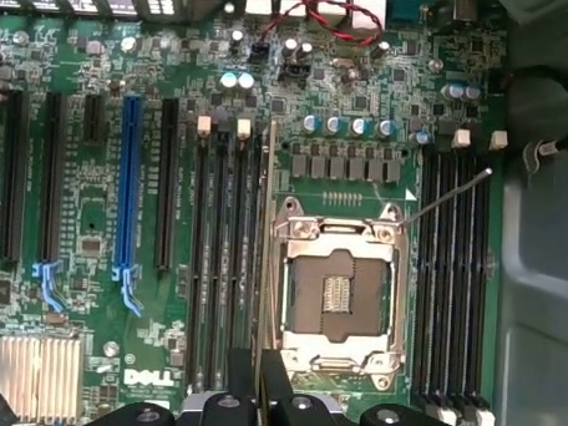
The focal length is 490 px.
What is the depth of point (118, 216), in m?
0.259
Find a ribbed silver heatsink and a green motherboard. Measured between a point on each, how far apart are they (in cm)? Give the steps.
Ribbed silver heatsink: at (39, 375), depth ≈ 25.8 cm
Green motherboard: at (95, 211), depth ≈ 26.7 cm
Gap across the image ≈ 9.1 cm
Depth gap = 26.7 - 25.8 = 0.9 cm
Distance = √(gap across the image² + depth gap²) = √(9.1² + 0.9²) = 9.1 cm
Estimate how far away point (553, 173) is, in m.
0.241
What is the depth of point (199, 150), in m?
0.266
